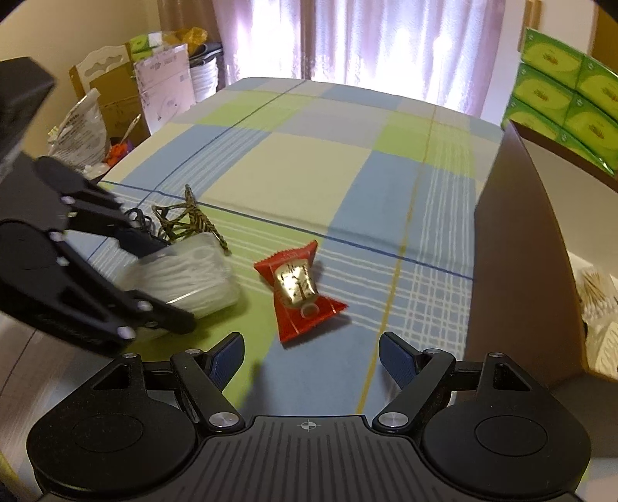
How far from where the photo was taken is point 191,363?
82mm

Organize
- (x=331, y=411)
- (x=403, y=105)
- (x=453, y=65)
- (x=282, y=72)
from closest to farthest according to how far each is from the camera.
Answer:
(x=331, y=411)
(x=403, y=105)
(x=453, y=65)
(x=282, y=72)

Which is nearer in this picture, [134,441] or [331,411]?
[134,441]

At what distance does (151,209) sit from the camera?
0.907ft

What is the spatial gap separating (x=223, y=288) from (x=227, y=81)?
1476 mm

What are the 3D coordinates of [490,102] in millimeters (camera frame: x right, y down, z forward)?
(800, -714, 916)

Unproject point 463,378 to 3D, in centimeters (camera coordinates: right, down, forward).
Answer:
(5.3, 3.7, 8.2)

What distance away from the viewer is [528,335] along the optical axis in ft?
0.302

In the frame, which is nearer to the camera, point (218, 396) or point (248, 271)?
point (218, 396)

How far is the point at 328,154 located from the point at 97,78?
1.051 metres

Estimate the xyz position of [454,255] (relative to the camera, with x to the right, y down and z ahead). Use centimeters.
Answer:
(13.2, -1.1, 23.5)

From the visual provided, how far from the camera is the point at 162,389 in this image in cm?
7.9

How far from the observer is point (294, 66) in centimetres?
111.0

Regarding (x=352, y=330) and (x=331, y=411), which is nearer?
(x=331, y=411)

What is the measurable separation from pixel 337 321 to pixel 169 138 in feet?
1.241

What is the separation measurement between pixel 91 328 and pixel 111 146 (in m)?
1.021

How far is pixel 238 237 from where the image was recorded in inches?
9.78

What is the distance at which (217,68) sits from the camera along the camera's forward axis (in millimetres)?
1108

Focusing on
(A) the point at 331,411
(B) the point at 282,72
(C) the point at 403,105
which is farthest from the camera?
(B) the point at 282,72

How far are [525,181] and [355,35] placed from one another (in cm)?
123.9

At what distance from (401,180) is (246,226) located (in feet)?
0.581

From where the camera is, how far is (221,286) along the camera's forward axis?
0.186 m

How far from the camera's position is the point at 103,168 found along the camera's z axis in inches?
28.12
